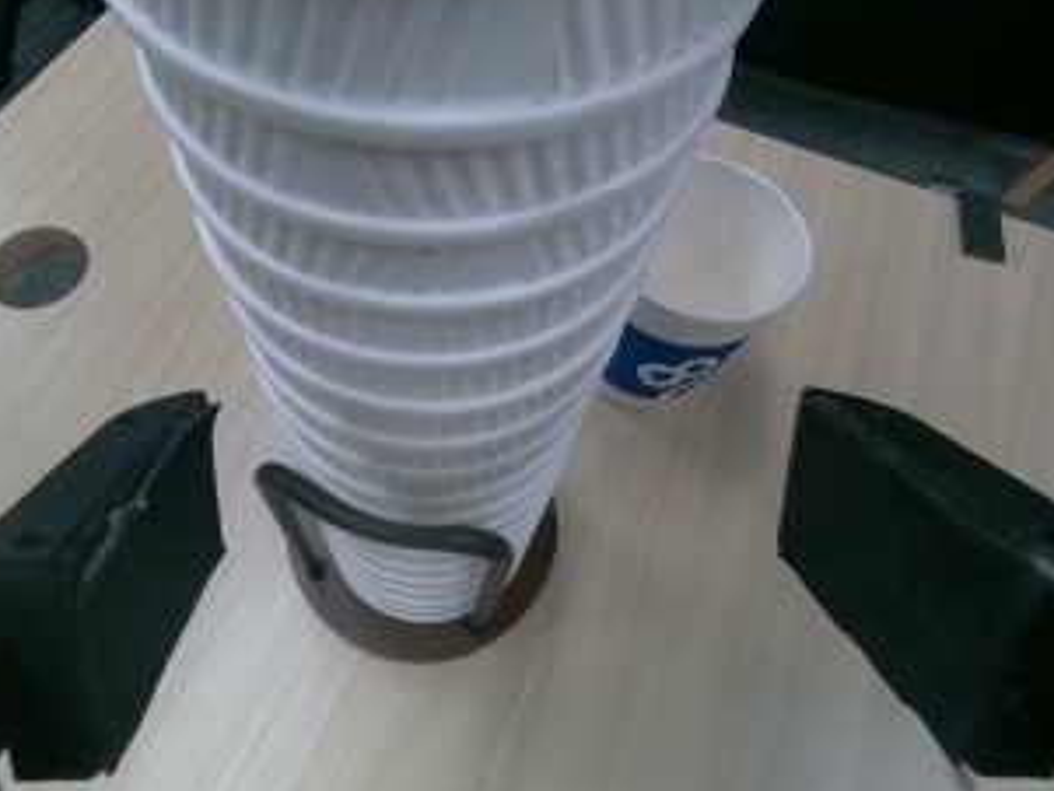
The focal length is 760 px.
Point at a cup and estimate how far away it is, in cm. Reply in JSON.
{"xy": [733, 257], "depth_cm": 30.9}
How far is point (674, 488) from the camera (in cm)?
32.5
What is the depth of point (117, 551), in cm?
7.1
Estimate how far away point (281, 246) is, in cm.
9.9
